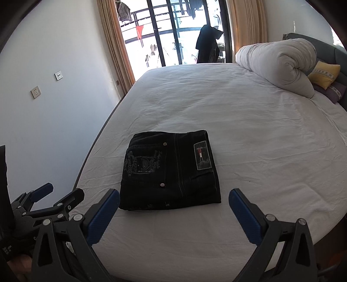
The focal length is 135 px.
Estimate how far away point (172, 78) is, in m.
0.991
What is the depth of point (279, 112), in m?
0.519
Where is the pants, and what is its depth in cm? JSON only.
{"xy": [171, 171], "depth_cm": 33.1}
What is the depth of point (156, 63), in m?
2.572
